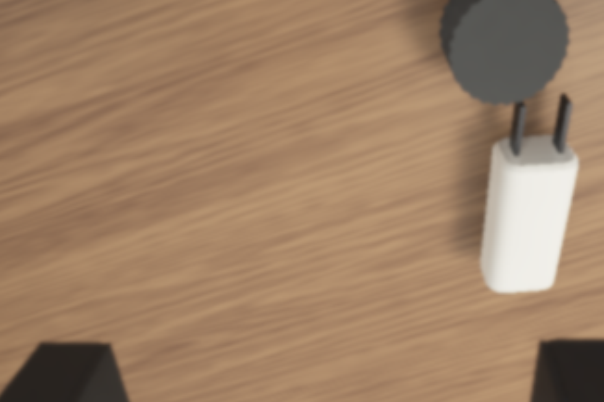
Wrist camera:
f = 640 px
Give me the fingertip distance to the cap.
9.8 centimeters
My fingers vs the charger: how far apart, left to right?
right: 5.0 centimeters
What distance along the pointing axis separates the jaws from the charger?
9.0 centimeters
